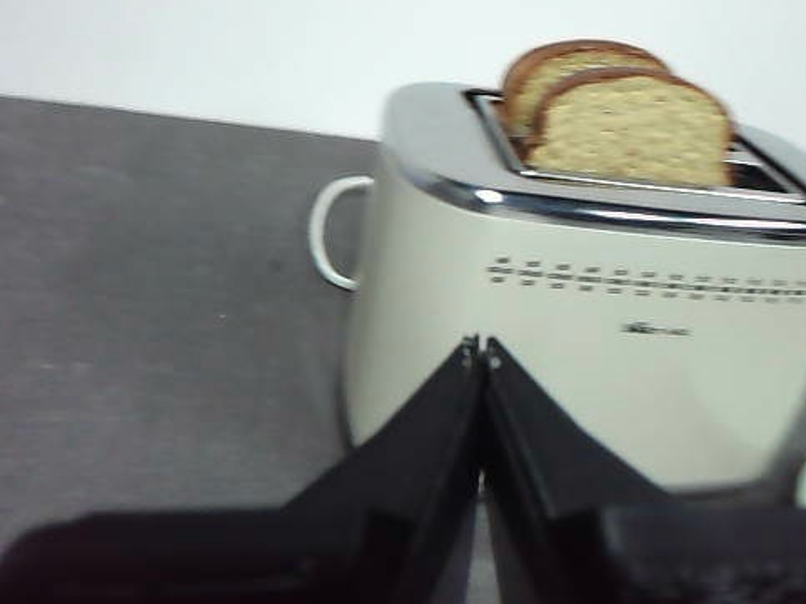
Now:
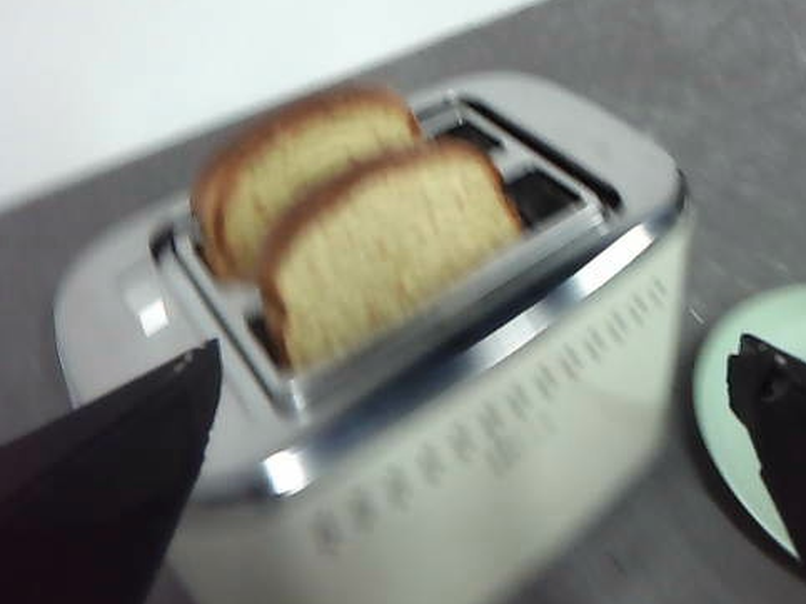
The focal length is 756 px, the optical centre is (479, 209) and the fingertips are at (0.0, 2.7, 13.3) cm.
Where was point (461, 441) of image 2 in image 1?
[619, 277]
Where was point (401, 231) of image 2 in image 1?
[643, 127]
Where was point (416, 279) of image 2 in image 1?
[635, 167]
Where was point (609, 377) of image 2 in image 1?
[750, 337]
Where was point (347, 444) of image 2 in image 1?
[544, 210]
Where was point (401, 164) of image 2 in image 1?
[665, 82]
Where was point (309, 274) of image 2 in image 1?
[569, 116]
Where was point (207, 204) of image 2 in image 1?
[514, 74]
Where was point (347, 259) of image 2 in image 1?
[598, 121]
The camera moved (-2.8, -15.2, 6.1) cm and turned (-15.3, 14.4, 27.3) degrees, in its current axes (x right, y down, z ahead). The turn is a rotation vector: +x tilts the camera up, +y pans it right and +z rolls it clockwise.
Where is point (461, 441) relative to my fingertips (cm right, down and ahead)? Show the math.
Same point in image 1: (619, 277)
Lens distortion: small
Corrected for the turn = (619, 277) rotated by (15.3, -14.4, -27.3) degrees = (402, 53)
Shift in y = 53 - 441 = -388 px
Pixels from centre = 53 - 209 = -156 px
Depth = (focal length * move down - pixels from centre * move ahead) / shift = (756 * (-15.2) - (-156) * 6.1) / (-388) = (-11491.2 - (-951.6)) / (-388) = -10539.6 / (-388) = 27.2 cm
Right of the camera = (x - centre x) * depth / focal length = (461 - 479) * 27.2 / 756 = -0.6 cm
Down from the camera = (y - centre y) * depth / focal length = (441 - 209) * 27.2 / 756 = 8.3 cm
From the fingertips = (right, down, depth) - fingertips = (-0.6, 8.3, 27.2) - (0.0, 2.7, 13.3) = (-0.6, 5.6, 13.9) cm
Between the fingers? no
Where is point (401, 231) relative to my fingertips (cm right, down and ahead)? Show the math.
Same point in image 1: (643, 127)
Lens distortion: small
Corrected for the turn = (643, 127) rotated by (15.3, -14.4, -27.3) degrees = (353, -105)
Shift in y = -105 - 231 = -336 px
Pixels from centre = -105 - 209 = -314 px
Depth = (focal length * move down - pixels from centre * move ahead) / shift = (756 * (-15.2) - (-314) * 6.1) / (-336) = (-11491.2 - (-1915.4)) / (-336) = -9575.8 / (-336) = 28.5 cm
Right of the camera = (x - centre x) * depth / focal length = (401 - 479) * 28.5 / 756 = -2.9 cm
Down from the camera = (y - centre y) * depth / focal length = (231 - 209) * 28.5 / 756 = 0.8 cm
From the fingertips = (right, down, depth) - fingertips = (-2.9, 0.8, 28.5) - (0.0, 2.7, 13.3) = (-2.9, -1.9, 15.2) cm
Between the fingers? no
